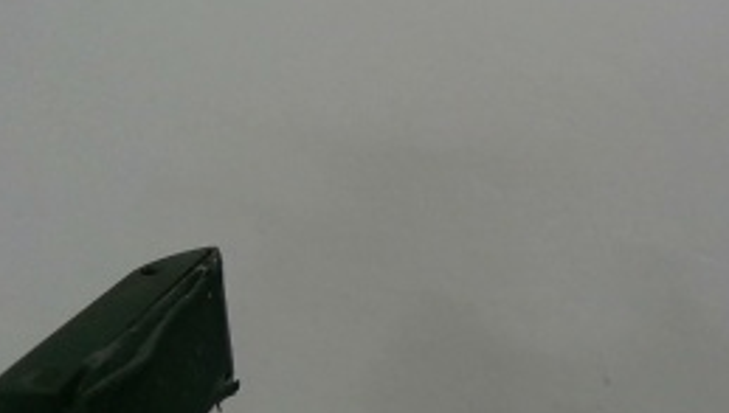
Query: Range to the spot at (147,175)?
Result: 18.2 centimetres.
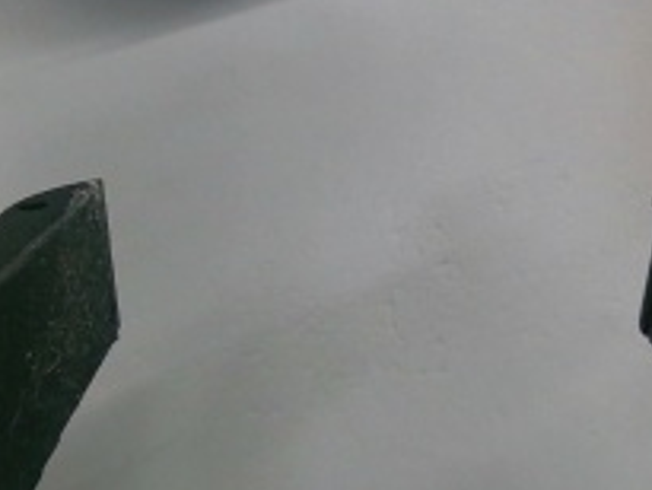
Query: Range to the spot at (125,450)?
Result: 12.7 centimetres.
